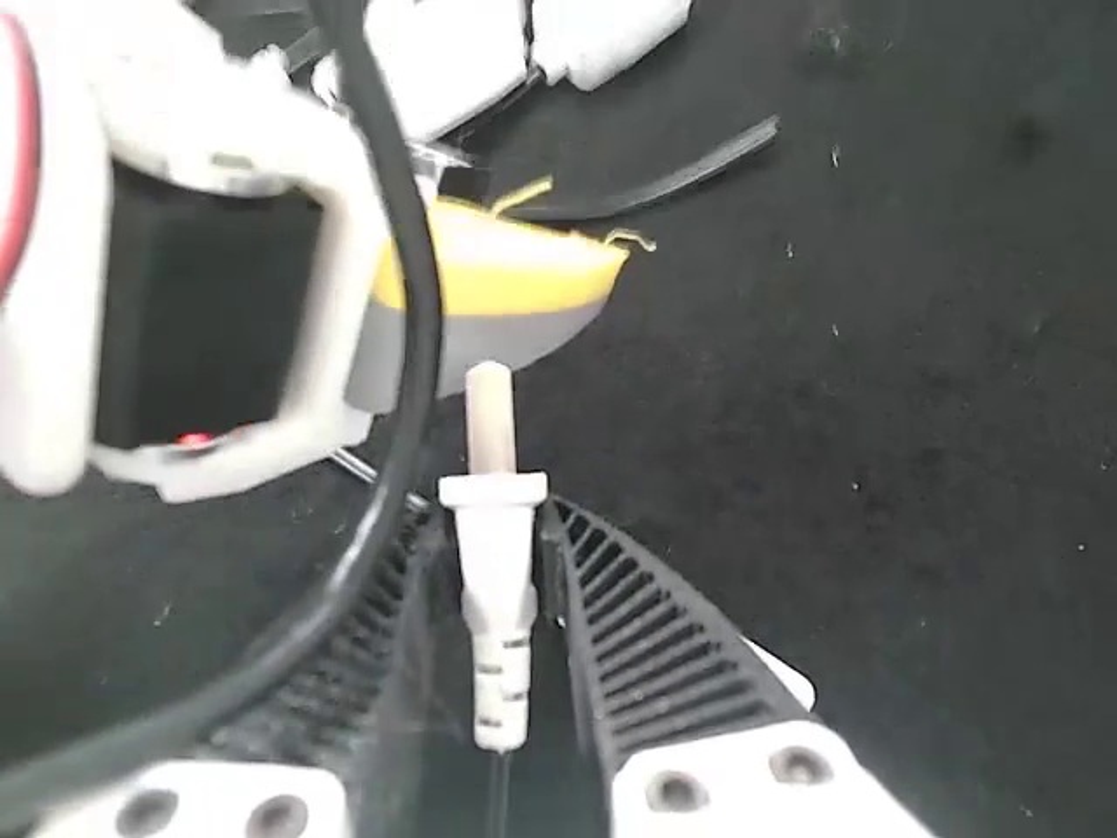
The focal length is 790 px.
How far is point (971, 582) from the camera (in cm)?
20.2
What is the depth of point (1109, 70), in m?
0.27
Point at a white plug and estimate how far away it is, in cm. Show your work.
Pixel: (494, 501)
Edges: (493, 362), (493, 749)
Apparent span = 749 - 362 = 387 px
Actual span ≈ 5.7 cm
Depth = focal length · actual span / apparent span = 790 · 5.7 / 387 = 11.6 cm
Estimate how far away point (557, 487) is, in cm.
21.0
